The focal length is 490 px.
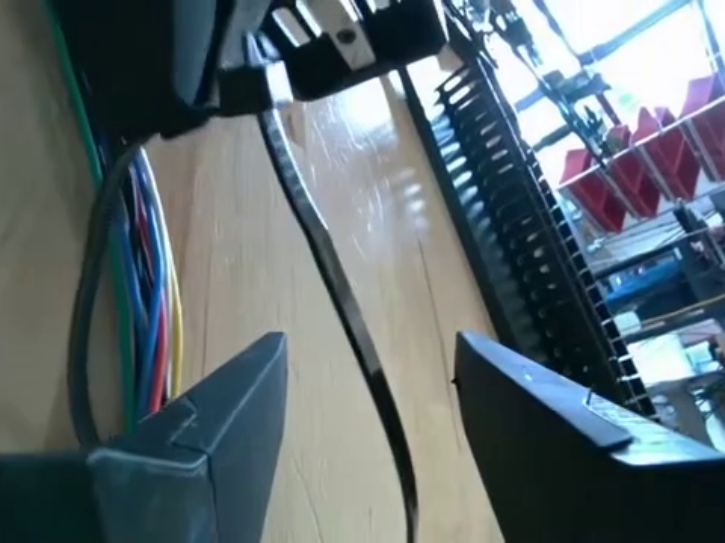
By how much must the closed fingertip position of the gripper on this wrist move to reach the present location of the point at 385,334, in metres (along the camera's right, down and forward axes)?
(0.007, 0.010, 0.112)

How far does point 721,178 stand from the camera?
349.8 cm

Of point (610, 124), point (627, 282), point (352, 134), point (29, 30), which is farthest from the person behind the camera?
point (610, 124)

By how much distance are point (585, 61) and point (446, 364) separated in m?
3.270

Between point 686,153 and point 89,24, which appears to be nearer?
point 89,24

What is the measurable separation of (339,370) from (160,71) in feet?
0.465

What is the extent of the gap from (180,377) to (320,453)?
0.183 feet

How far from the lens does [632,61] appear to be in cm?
332.4

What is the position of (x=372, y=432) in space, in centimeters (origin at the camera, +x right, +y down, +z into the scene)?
(0.3, 6.1, 18.6)

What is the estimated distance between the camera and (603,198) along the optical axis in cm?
363.8

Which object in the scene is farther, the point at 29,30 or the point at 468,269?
the point at 468,269

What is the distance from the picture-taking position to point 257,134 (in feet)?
0.698

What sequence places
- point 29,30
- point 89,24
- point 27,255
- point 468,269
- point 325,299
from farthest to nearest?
point 468,269, point 325,299, point 29,30, point 27,255, point 89,24

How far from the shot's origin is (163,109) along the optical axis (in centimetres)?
6.2

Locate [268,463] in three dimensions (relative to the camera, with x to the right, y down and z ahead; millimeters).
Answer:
(-16, 33, 83)

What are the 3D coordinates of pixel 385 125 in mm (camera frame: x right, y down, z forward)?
(15, -97, 327)

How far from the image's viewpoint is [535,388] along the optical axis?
0.254 ft

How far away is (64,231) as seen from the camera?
4.96 inches

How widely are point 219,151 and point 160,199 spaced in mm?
42

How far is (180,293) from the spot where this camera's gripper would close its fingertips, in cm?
7.0

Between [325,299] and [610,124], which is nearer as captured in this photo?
[325,299]

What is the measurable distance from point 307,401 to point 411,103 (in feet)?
0.914

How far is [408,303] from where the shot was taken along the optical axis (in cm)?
24.8

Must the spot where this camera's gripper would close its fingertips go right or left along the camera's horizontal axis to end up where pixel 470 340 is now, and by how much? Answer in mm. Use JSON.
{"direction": "right", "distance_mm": 18}

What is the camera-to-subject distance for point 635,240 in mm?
3456

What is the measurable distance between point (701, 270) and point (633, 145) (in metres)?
1.234

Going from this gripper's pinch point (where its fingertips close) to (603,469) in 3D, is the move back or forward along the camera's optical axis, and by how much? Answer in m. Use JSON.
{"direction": "back", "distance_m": 0.050}
